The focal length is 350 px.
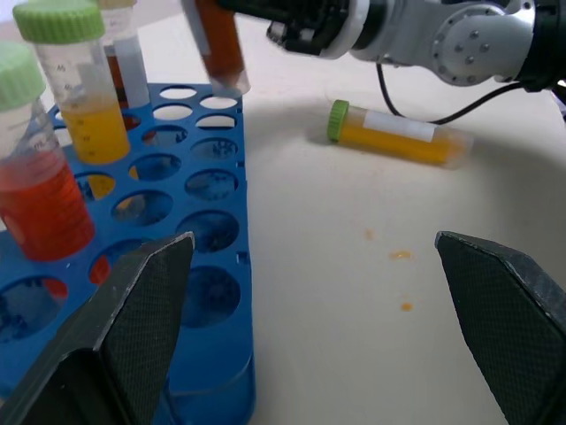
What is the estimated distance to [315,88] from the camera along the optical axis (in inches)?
15.59

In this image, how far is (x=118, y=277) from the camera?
69 millimetres

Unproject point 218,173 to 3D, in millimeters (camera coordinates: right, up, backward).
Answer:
(-36, 24, -198)

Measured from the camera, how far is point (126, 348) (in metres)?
0.062

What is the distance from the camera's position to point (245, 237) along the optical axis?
0.510ft

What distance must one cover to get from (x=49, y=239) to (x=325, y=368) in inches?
5.03

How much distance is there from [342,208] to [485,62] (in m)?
0.154

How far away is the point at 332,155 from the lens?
292mm

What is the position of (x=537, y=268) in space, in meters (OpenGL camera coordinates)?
(0.052, -0.011, -0.070)

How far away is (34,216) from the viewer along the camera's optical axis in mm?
128

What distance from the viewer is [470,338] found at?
0.085 m

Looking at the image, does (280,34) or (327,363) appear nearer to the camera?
(327,363)

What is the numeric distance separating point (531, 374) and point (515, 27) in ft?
0.864

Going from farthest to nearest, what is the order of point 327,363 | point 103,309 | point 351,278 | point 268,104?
point 268,104 > point 351,278 > point 327,363 > point 103,309

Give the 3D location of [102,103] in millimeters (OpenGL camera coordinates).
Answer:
(-93, 58, -178)

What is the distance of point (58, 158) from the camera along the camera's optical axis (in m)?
0.128

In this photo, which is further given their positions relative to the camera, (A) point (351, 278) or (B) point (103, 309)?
(A) point (351, 278)

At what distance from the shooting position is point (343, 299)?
18.5 centimetres

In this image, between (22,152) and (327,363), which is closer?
(22,152)

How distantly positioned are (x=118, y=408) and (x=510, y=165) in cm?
32.5

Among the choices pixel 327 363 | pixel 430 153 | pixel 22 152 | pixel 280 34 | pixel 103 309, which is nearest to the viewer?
pixel 103 309

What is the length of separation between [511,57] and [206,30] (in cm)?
21.6
